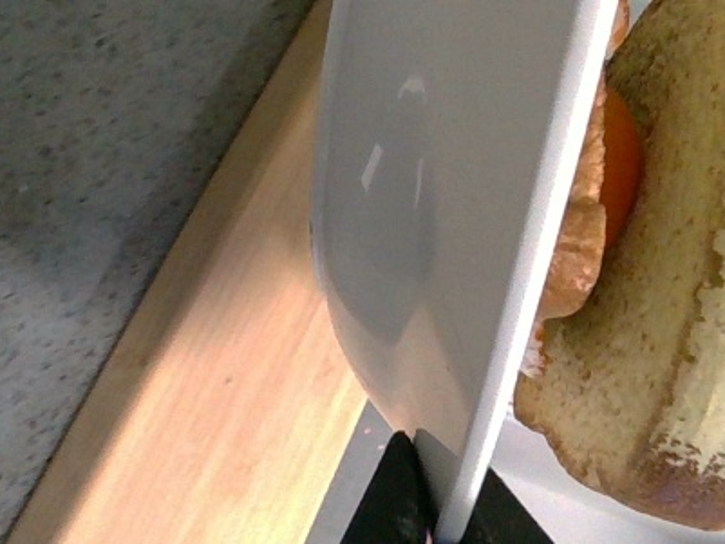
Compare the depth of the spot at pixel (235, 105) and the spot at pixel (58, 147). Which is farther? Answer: The spot at pixel (235, 105)
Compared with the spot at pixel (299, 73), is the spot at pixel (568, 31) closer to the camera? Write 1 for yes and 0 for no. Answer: 1
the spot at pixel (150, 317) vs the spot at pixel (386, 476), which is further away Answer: The spot at pixel (150, 317)
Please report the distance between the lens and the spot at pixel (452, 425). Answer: 0.080 m
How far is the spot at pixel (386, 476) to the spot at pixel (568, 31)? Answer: 0.052 m
